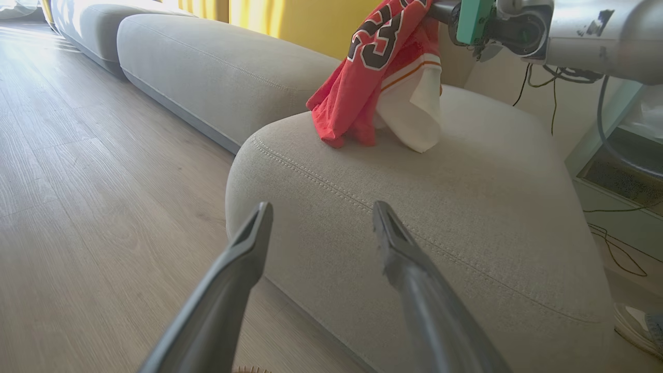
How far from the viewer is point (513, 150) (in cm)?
50.0

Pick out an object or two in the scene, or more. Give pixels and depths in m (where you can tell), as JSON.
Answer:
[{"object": "low shelf", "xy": [616, 175]}, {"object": "red jersey", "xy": [362, 88], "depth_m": 0.333}, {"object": "seat", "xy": [440, 217], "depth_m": 0.303}]

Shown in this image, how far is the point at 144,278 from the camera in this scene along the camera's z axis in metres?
0.519

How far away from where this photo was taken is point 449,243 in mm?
285

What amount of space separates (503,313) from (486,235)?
8.3cm

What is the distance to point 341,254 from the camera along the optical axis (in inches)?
13.02

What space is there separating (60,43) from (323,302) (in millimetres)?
2629

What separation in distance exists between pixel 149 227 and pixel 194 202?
128mm

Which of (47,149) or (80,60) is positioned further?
(80,60)

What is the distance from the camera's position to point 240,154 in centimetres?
42.8

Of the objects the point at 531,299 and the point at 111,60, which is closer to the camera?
the point at 531,299

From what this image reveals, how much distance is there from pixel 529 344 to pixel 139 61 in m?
1.470

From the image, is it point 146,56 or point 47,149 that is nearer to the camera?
point 47,149

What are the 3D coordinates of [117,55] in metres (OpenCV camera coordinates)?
(-1.065, -0.623, 1.230)

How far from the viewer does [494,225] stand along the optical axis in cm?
30.4

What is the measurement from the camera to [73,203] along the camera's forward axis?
0.637 m

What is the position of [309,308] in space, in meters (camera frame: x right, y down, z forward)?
(-0.032, 0.209, 0.406)

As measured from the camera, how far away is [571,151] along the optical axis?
114.5 centimetres
